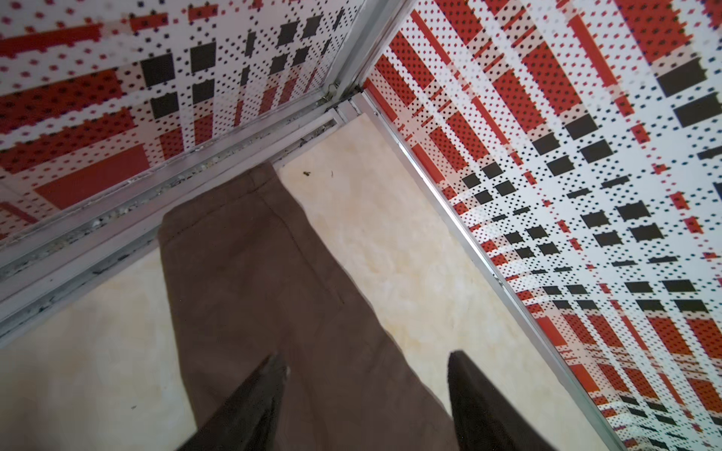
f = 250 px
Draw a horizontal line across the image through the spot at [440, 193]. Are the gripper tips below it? Yes.
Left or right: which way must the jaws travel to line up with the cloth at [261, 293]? Left, that's it.
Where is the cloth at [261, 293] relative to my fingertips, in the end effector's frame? You'd move 87 mm left, 59 mm down and 105 mm forward.
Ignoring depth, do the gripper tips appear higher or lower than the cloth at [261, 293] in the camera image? The gripper tips are lower in the camera image.
